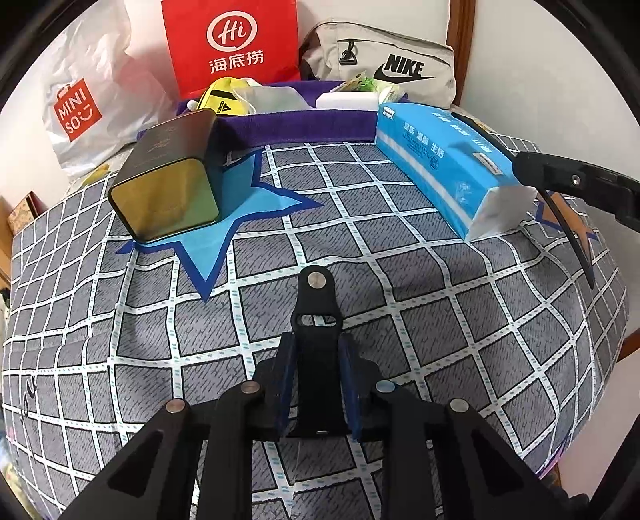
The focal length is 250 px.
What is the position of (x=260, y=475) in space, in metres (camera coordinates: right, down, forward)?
(-0.025, 0.091, 0.084)

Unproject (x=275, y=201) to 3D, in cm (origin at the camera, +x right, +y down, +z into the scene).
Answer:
(-3.1, -6.0, 18.5)

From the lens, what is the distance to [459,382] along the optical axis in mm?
110

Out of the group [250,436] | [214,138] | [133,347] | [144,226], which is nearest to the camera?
[250,436]

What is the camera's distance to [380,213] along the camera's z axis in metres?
0.179

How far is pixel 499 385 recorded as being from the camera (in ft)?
0.344

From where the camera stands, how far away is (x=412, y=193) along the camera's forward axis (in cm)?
19.5

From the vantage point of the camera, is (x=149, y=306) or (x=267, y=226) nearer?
(x=149, y=306)

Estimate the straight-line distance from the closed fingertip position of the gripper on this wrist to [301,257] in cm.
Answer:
5.3

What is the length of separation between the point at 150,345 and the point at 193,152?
124mm

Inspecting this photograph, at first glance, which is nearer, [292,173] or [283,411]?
[283,411]

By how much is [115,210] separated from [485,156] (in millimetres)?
280

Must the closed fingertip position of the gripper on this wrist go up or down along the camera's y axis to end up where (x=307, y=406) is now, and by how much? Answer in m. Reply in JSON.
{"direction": "down", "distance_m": 0.024}

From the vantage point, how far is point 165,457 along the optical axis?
4.2 centimetres

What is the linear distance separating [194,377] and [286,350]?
2.24 inches

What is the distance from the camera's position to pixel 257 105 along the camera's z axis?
0.869ft

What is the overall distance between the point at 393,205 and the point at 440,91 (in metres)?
0.425

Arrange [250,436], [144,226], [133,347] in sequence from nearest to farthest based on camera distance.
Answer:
[250,436], [133,347], [144,226]

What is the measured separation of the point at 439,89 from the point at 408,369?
546 millimetres

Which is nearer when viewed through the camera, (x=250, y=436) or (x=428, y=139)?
(x=250, y=436)

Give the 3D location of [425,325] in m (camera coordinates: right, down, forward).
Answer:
(0.062, 0.027, 0.128)

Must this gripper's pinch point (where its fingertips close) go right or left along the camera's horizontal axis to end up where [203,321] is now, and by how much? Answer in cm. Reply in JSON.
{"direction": "left", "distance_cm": 6.3}

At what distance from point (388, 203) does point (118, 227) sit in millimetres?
241

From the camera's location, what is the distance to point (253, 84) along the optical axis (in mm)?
289

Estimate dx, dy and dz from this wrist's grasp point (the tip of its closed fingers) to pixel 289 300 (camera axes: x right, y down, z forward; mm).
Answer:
(-14, -22, 4)

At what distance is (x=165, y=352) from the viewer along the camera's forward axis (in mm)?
116

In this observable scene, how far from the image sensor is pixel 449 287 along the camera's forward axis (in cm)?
14.0
